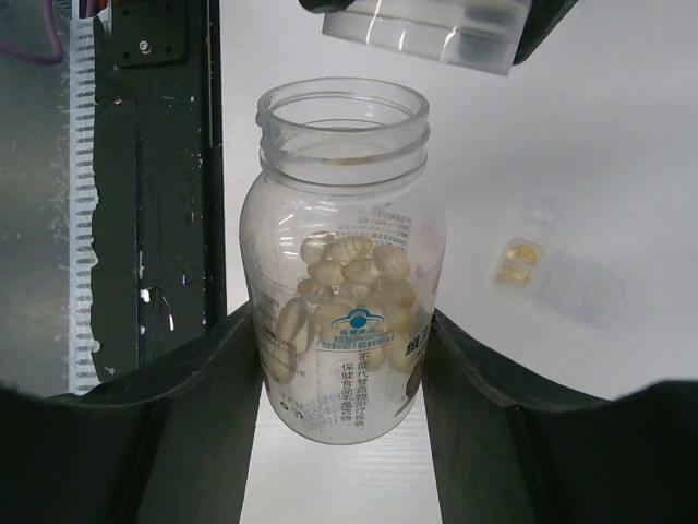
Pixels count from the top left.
Prompt: I want to know how far the table seen at (621, 131) is from the camera.
[A] 78.5cm
[B] 32.4cm
[C] 50.5cm
Response: B

Prompt: What is the distance between the camera and the spot at (216, 206)?
[A] 10.9cm
[B] 36.8cm
[C] 20.0cm
Response: B

Prompt: am i right that the spot at (493, 311) is further from camera than the spot at (311, 424)
[A] No
[B] Yes
Response: B

Prompt: Please tell me the depth of the spot at (286, 58) as seen from the camera.
[A] 75.2cm
[B] 8.7cm
[C] 36.6cm
[D] 17.8cm
Response: C

Prompt: Let me know the depth of the spot at (256, 397).
[A] 13.0cm
[B] 28.5cm
Response: A

